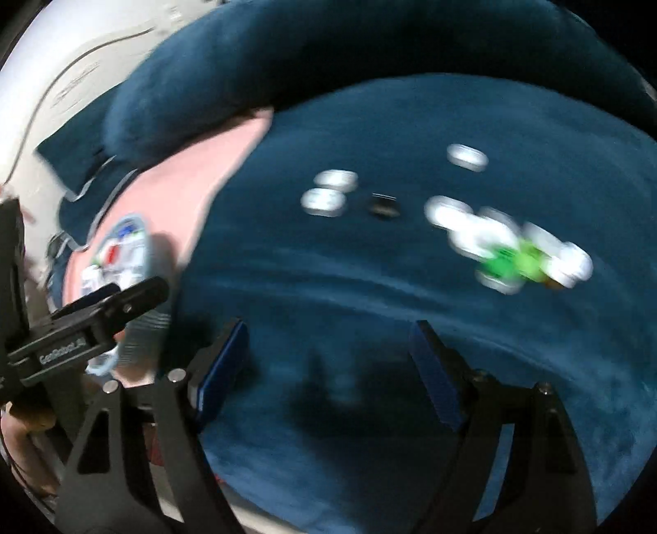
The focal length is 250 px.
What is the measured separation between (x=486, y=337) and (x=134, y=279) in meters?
0.348

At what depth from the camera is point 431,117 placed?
308 millimetres

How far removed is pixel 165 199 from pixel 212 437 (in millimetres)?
425

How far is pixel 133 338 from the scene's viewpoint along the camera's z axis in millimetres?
211

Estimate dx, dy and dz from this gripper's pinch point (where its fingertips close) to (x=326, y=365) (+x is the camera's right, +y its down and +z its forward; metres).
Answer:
(-0.003, 0.046, 0.073)

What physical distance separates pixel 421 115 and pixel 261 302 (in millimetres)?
346

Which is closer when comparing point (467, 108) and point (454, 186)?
point (454, 186)

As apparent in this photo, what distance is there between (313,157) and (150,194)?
40.1cm

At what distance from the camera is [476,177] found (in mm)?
238

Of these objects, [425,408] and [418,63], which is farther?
[418,63]

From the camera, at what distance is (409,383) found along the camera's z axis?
0.577 feet

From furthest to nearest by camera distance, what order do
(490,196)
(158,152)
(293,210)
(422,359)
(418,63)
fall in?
(158,152) → (418,63) → (293,210) → (490,196) → (422,359)

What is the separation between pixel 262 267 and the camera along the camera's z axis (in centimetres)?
26.5

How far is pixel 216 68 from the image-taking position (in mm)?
344

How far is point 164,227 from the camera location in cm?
36.8

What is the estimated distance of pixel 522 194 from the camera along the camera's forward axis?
21.1cm

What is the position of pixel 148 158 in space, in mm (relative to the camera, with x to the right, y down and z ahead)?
(-496, -302, 523)

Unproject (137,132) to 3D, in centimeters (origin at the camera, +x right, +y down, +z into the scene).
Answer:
(-49.6, -35.2, 44.9)

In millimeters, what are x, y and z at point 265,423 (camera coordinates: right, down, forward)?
(-56, 140, 192)

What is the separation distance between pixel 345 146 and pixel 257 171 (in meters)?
0.135

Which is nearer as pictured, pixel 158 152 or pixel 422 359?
pixel 422 359

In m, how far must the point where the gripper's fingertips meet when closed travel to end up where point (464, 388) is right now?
0.075

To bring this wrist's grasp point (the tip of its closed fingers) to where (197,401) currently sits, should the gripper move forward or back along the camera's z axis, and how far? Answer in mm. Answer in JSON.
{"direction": "back", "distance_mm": 64}

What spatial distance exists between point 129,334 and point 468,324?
331 millimetres

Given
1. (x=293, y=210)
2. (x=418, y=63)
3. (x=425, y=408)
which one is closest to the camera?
(x=425, y=408)

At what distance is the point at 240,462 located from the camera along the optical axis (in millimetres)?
178

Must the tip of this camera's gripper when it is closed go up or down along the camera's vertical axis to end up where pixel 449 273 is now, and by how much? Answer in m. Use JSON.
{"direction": "up", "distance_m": 0.032}
